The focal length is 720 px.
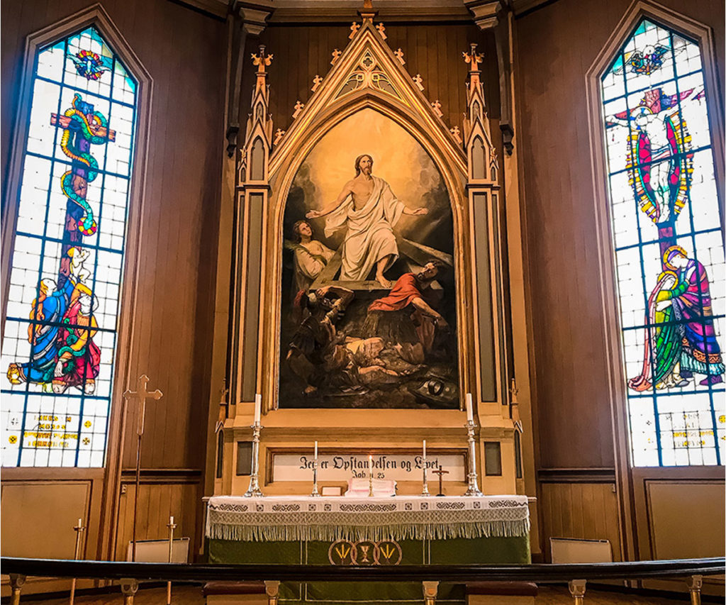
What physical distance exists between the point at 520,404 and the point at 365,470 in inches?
74.9

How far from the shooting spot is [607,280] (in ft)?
25.6

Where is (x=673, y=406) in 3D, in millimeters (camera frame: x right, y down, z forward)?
(3094, 1033, 7211)

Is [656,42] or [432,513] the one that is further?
[656,42]

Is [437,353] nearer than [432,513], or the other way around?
[432,513]

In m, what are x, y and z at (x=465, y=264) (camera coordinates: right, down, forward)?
(1.12, -0.41, 7.89)

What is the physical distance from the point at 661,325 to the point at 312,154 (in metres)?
4.22

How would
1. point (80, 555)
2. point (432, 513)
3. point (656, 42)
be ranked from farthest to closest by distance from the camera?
1. point (656, 42)
2. point (80, 555)
3. point (432, 513)

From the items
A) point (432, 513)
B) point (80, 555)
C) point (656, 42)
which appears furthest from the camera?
point (656, 42)

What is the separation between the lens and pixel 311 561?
562cm

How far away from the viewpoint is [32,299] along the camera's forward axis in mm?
7219

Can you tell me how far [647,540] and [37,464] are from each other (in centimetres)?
595

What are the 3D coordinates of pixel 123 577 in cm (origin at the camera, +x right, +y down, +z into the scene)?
(-72, 83, 218)

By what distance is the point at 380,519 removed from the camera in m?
5.70

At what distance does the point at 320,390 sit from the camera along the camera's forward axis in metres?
7.51

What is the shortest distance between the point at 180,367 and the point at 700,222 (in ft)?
18.7

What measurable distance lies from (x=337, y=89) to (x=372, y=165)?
999 millimetres

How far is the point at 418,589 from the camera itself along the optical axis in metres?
5.68

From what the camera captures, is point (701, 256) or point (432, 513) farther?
point (701, 256)

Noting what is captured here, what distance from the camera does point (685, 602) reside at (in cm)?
658

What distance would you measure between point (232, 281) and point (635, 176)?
183 inches

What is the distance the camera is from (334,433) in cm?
732

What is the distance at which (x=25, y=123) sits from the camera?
746 cm
